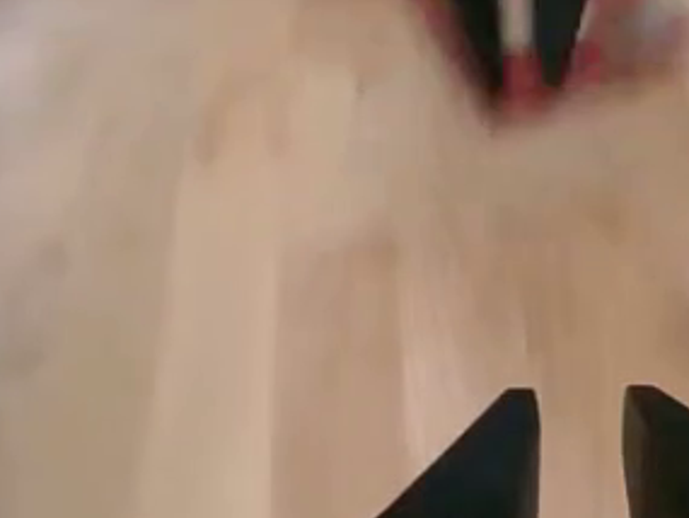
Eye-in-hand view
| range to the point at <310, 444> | 28 centimetres. |
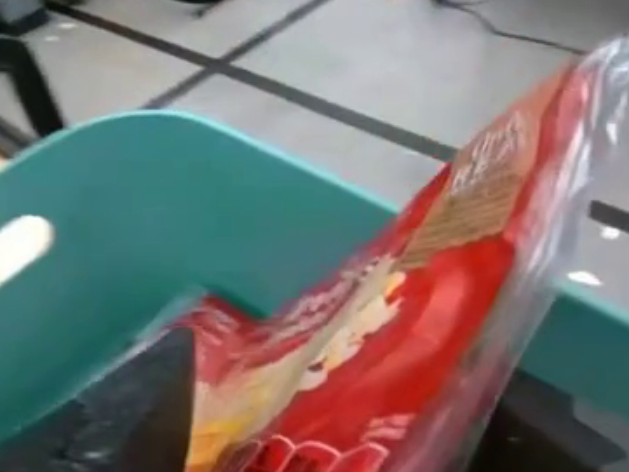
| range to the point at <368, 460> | 7 centimetres. |
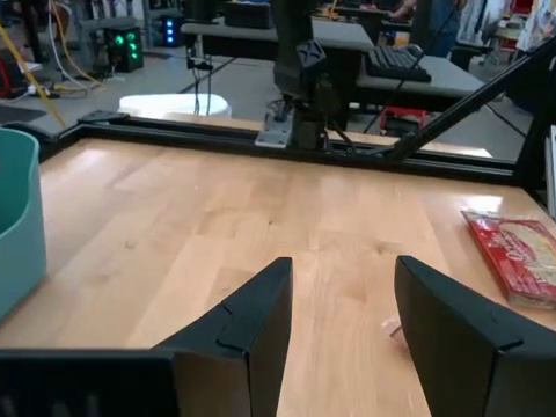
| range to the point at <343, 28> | 106 centimetres. |
